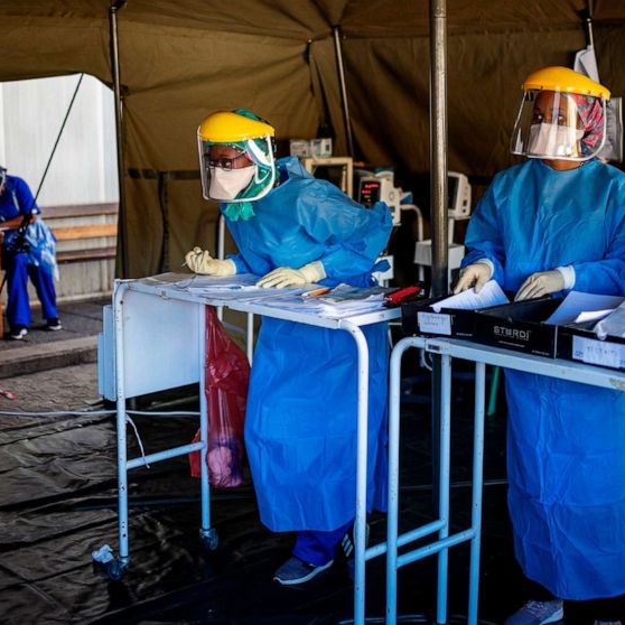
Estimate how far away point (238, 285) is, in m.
3.002
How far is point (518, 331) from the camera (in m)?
2.289
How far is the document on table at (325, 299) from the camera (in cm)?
273.8
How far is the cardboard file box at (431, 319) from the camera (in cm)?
244.3
